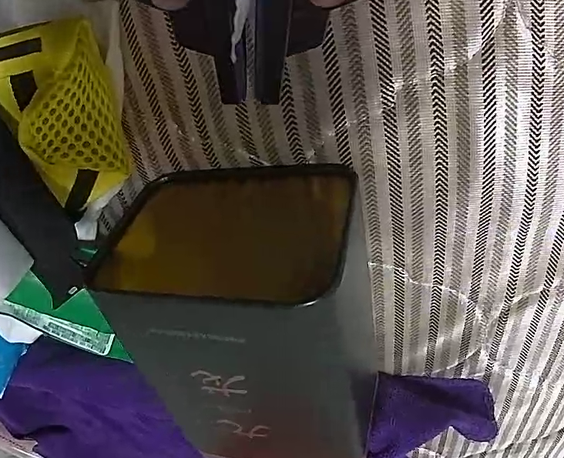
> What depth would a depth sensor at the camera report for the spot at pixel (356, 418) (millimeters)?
158 millimeters.
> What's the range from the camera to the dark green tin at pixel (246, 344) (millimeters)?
128 millimeters.
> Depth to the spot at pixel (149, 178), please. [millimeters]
183 millimeters.
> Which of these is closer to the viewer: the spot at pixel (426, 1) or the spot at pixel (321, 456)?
The spot at pixel (426, 1).
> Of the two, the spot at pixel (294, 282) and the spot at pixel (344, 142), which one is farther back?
The spot at pixel (344, 142).
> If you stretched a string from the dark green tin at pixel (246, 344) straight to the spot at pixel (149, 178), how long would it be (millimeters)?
87 millimeters.
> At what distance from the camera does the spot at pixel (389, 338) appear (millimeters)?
214 millimeters.
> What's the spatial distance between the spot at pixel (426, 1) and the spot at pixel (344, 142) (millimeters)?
54 millimeters.
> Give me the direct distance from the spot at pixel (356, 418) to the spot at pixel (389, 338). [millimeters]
62 millimeters.
